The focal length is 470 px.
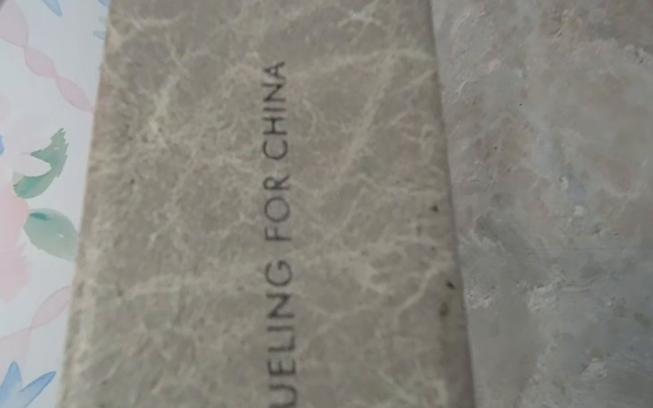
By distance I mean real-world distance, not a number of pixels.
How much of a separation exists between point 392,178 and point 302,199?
0.016 meters

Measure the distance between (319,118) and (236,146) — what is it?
1.6cm

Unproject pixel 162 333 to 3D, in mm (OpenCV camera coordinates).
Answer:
(-26, 19, 71)

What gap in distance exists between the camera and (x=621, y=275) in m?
0.250

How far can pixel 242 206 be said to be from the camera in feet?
0.261

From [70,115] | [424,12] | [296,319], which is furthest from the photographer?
[70,115]

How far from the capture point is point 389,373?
7.4 cm

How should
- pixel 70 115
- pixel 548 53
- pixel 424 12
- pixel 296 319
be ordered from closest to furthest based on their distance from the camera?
1. pixel 296 319
2. pixel 424 12
3. pixel 548 53
4. pixel 70 115

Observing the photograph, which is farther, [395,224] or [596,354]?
[596,354]

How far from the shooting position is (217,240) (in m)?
0.077

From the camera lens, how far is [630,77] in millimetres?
247

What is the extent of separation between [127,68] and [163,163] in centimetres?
2.1

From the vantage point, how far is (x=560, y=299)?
0.277m

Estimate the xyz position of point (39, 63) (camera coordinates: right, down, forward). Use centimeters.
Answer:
(-35.1, -16.1, 53.1)

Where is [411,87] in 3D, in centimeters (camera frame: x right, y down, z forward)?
(1.6, -2.1, 9.3)

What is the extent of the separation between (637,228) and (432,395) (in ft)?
0.701

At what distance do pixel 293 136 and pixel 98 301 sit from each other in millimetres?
42

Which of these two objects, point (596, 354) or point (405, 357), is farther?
point (596, 354)

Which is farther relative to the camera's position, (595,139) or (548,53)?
(548,53)

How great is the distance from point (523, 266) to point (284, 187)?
24.9cm

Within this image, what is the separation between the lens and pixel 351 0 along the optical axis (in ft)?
0.322

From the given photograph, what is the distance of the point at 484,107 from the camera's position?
0.322 metres

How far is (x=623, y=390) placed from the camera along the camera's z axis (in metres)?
0.249
